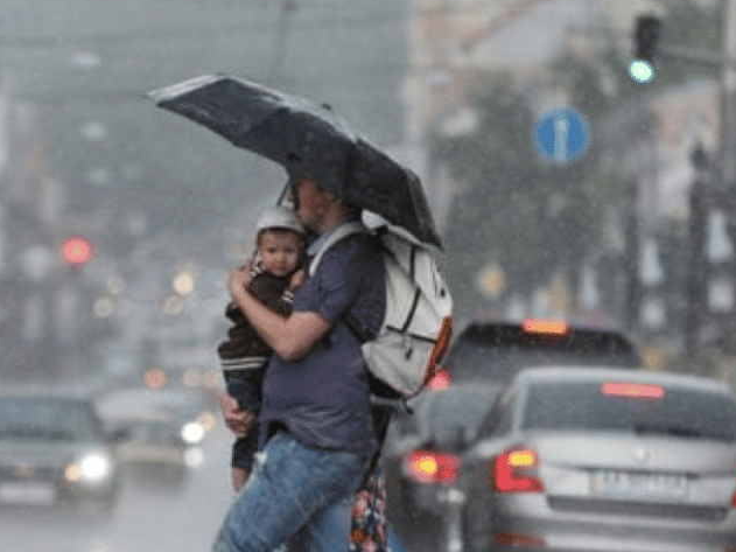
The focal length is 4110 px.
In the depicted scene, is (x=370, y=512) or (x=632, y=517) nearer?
(x=370, y=512)

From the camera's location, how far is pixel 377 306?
1246 centimetres

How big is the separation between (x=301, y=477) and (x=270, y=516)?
0.53 feet

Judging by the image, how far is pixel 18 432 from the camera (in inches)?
1813

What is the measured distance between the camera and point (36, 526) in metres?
39.7

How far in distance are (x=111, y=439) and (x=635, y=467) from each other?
24.7 meters

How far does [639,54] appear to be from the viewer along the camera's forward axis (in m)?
44.8

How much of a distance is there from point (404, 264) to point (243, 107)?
70cm

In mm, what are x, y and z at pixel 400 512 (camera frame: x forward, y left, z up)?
(28233, -224, -1627)

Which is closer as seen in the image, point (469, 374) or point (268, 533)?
point (268, 533)

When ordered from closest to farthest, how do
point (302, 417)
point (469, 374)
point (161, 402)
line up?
1. point (302, 417)
2. point (469, 374)
3. point (161, 402)

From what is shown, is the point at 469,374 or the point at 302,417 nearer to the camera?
the point at 302,417

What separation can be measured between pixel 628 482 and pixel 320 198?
9.86 meters

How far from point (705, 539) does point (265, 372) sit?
996 cm

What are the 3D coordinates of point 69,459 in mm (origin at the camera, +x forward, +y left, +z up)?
(44305, 3220, -1975)

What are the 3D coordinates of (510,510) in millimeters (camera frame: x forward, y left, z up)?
(22365, -774, -1276)

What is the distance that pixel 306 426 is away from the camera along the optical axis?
40.7ft

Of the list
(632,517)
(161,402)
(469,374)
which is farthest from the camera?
(161,402)

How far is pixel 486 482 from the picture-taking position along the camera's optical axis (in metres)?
22.7

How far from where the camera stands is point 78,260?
58579 mm

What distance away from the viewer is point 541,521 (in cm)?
2230

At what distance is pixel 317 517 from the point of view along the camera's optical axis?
12561 millimetres

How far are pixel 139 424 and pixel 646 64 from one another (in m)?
24.5
